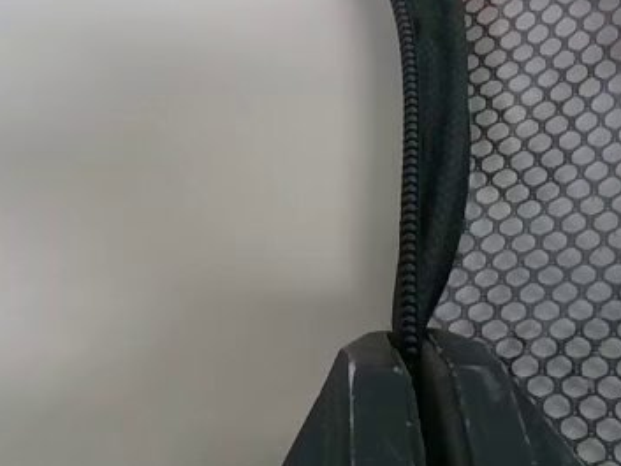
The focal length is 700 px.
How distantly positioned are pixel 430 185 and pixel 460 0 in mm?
40

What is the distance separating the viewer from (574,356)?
0.320 ft

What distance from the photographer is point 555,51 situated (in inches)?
4.90

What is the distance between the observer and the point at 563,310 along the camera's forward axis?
101mm

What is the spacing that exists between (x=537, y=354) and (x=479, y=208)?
2.6 cm

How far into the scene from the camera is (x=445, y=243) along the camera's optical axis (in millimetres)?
104

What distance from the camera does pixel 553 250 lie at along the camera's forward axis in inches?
4.19

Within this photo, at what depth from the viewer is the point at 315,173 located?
4.98 inches

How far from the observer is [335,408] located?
0.237ft

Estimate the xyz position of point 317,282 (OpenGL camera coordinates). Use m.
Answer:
(0.001, -0.008, -0.118)

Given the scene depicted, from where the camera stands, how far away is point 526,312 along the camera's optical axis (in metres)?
0.10

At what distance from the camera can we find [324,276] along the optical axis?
0.12 meters

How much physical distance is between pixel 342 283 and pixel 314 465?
0.177 ft

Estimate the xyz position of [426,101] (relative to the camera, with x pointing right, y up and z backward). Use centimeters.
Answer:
(1.9, 2.1, -11.5)

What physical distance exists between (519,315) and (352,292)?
0.03 meters

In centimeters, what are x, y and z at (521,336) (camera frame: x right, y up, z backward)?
(3.1, -1.5, -10.1)

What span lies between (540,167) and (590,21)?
31 millimetres
